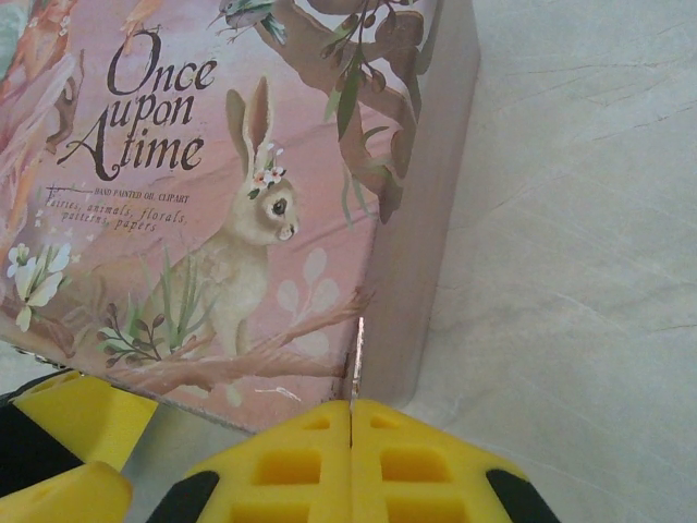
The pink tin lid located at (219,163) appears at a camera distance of 129 millimeters.
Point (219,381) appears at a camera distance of 111 millimeters.
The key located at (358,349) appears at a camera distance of 104 millimeters.
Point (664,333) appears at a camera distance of 146 millimeters.
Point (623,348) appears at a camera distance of 150 millimeters.
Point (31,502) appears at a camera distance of 108 millimeters.
